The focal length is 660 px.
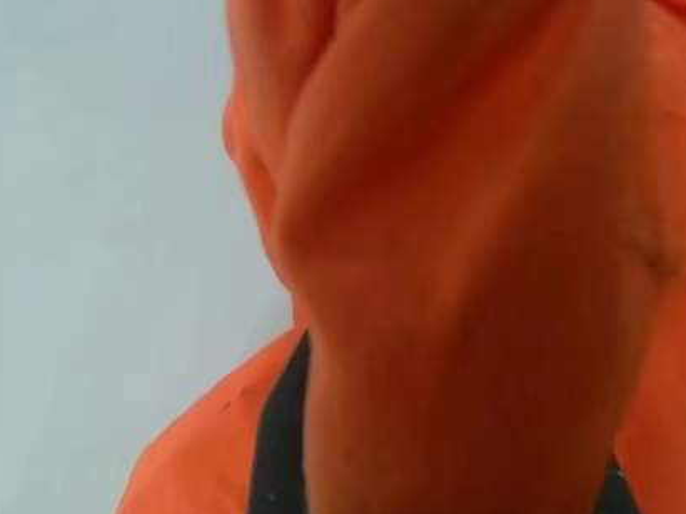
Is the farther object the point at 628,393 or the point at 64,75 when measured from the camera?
the point at 64,75

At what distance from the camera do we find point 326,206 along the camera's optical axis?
0.082 metres

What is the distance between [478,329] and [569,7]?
4.1cm

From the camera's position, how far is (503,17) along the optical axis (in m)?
0.079

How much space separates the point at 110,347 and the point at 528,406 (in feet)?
0.698

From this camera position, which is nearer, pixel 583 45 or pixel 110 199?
pixel 583 45

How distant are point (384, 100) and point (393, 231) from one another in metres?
0.016

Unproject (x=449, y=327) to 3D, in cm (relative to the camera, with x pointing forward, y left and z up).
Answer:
(7.7, -1.2, -0.8)

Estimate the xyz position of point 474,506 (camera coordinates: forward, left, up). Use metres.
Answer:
(0.075, -0.015, -0.028)

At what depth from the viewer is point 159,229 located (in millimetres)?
269

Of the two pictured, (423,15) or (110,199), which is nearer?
(423,15)

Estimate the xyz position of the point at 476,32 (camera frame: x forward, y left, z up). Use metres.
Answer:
(0.079, -0.016, 0.027)

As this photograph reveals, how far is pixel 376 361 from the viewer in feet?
0.253

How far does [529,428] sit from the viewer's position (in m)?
0.076

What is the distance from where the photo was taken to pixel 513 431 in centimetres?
7.6

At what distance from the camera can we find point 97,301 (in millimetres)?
267

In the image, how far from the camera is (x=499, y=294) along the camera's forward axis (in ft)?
0.252

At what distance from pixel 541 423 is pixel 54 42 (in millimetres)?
333

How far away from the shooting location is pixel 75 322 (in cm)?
26.7

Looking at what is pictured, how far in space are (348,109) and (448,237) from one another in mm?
20
